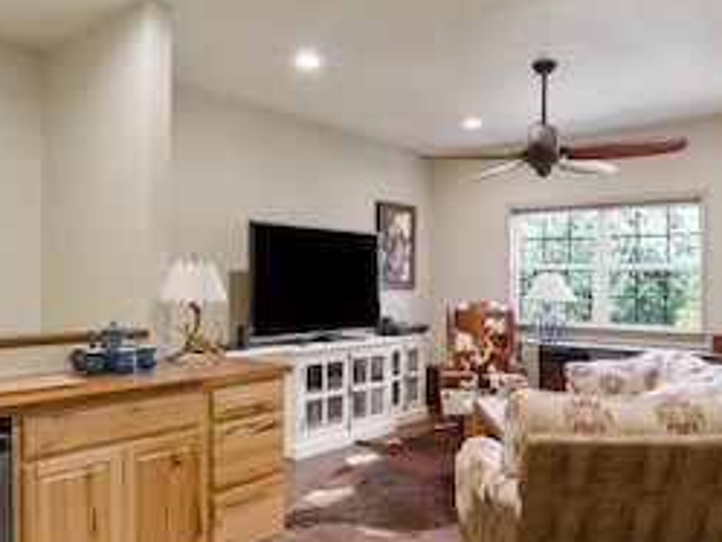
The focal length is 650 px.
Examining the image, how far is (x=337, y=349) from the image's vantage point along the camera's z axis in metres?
5.18

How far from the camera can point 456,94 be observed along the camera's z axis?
481 cm

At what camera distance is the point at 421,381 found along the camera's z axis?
6.30 meters

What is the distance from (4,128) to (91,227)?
0.86 meters

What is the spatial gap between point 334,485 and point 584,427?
2290mm

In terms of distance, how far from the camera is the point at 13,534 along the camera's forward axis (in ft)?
7.53

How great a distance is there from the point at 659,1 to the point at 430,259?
4.17 m

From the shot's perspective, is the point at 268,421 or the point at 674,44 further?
the point at 674,44

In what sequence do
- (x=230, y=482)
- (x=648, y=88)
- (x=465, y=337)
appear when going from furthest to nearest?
1. (x=465, y=337)
2. (x=648, y=88)
3. (x=230, y=482)

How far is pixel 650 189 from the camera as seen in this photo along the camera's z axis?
5678mm

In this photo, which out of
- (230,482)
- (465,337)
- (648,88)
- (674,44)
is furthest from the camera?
(465,337)

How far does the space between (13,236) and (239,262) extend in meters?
1.65

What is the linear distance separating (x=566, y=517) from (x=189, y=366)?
6.03ft

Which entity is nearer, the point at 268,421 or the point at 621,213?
the point at 268,421

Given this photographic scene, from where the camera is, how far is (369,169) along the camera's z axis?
6.32 metres

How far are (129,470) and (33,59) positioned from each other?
8.74 ft

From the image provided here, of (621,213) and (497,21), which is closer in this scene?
(497,21)

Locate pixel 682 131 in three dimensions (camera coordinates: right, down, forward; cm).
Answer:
(280, -120, 549)

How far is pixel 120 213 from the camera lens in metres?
3.43

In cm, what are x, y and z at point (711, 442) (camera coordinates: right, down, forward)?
(124, 60, 222)

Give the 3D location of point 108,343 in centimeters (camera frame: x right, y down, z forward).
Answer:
(-110, 32, 294)

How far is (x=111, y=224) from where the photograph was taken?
348cm

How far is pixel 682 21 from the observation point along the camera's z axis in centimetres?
342
